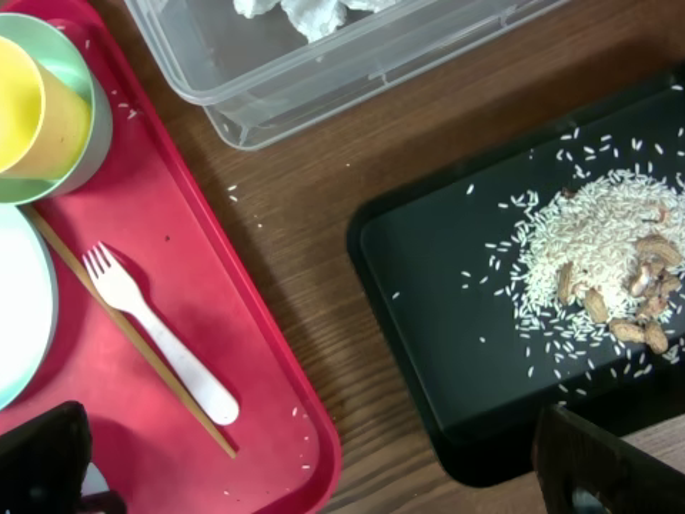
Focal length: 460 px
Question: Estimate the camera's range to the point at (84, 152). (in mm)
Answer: 270 millimetres

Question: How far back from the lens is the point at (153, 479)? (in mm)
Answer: 322 millimetres

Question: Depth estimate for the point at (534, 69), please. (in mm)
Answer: 310 millimetres

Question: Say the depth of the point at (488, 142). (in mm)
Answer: 313 millimetres

